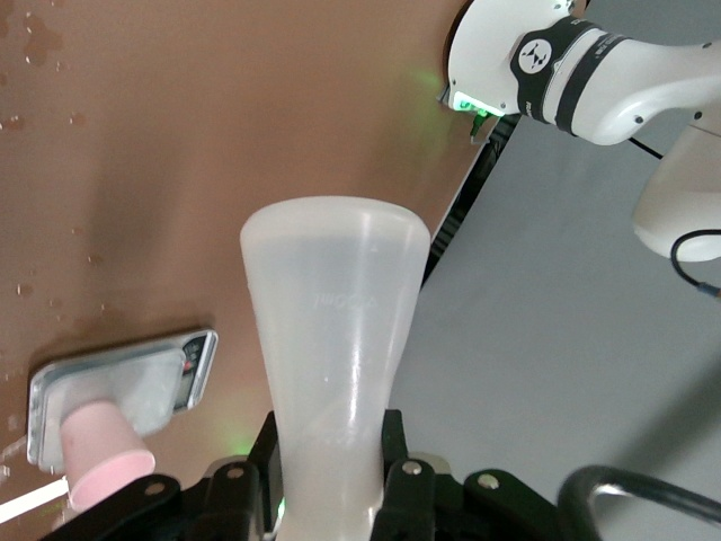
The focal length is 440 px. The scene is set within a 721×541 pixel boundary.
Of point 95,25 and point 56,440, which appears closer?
point 95,25

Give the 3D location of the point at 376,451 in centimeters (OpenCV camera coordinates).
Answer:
(0.4, 5.6, 13.6)

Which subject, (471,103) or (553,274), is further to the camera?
(553,274)

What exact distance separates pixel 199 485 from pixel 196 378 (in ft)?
1.695

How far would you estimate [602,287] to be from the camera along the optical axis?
122.9 cm

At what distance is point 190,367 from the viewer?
0.570 m

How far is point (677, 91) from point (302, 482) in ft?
1.638

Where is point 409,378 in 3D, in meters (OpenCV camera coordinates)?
(0.179, 0.409, 1.686)

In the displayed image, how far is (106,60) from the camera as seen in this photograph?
0.327 m

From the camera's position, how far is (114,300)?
459mm

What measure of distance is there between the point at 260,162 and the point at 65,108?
190 millimetres

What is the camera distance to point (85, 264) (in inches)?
16.24

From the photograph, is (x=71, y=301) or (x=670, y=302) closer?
(x=71, y=301)

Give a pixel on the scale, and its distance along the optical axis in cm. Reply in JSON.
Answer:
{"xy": [124, 389], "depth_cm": 48.9}

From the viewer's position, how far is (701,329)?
1094mm

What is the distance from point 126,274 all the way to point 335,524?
40.6 centimetres

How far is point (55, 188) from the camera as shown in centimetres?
35.6

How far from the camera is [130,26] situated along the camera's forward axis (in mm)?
325
